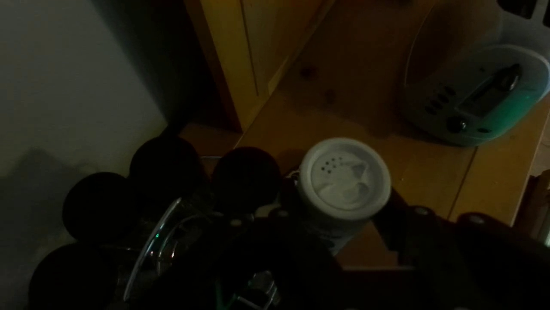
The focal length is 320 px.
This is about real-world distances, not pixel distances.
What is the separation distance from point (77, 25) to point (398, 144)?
0.413m

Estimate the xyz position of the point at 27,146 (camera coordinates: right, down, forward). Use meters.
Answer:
(-0.225, -0.010, 0.284)

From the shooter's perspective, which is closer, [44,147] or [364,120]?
[44,147]

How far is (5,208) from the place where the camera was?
0.966 feet

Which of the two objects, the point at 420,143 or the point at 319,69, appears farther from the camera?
the point at 319,69

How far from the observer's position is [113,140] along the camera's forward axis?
1.273 feet

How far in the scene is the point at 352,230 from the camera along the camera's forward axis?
0.470 feet

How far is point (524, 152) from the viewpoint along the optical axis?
0.468 m

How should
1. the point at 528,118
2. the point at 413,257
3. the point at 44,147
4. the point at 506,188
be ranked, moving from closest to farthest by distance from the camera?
the point at 413,257 < the point at 44,147 < the point at 506,188 < the point at 528,118

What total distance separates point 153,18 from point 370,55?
1.106 ft

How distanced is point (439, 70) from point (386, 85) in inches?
4.82

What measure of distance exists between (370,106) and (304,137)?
11.6 cm

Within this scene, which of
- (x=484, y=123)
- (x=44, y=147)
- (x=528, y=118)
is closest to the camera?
(x=44, y=147)

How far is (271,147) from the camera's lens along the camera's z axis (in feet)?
1.516

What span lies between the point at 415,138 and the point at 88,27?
0.429 meters

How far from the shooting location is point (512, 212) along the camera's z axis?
43.9cm

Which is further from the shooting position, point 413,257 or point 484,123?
point 484,123

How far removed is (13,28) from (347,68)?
41.8cm

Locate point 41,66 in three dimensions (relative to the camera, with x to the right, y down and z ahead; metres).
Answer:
(-0.192, -0.074, 0.258)

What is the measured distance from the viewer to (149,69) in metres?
0.381

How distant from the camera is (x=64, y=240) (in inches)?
15.53

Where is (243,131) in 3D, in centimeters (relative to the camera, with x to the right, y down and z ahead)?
(-4.9, -3.7, 46.3)

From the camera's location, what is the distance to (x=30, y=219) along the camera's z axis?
1.075ft
